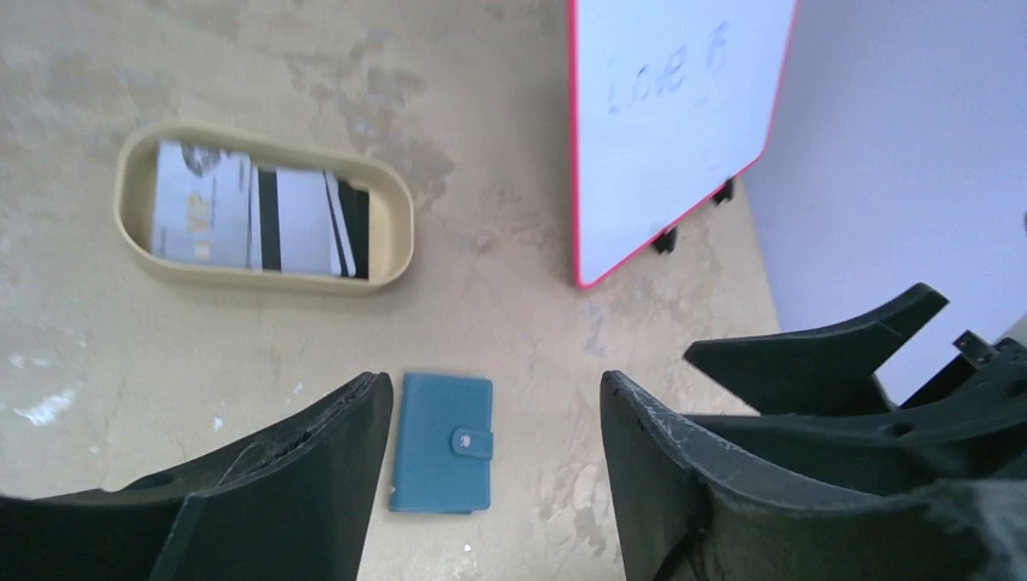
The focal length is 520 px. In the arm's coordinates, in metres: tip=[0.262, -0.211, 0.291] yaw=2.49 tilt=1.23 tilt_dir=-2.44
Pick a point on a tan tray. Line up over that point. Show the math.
Tan tray: at (365, 172)
Going straight down, the gripper lands at: (303, 440)
Gap right in the image ≈ 0.013 m
Gap up in the image ≈ 0.214 m
Image right, in the arm's axes = (cos(yaw), sin(yaw)) = (cos(2.49), sin(2.49)) = (-0.795, 0.606)
Image up, in the arm's axes = (-sin(yaw), cos(yaw)) = (-0.606, -0.795)
Move = gap right · image right + gap up · image up = 0.013 · (-0.795, 0.606) + 0.214 · (-0.606, -0.795) = (-0.140, -0.162) m
Target = tip + move = (0.262, -0.211) + (-0.140, -0.162) = (0.122, -0.373) m
Length of the move = √((-0.140)² + (-0.162)²) = 0.214 m
Lined up to begin with (within 0.02 m)? 0.214 ≥ 0.02, so no
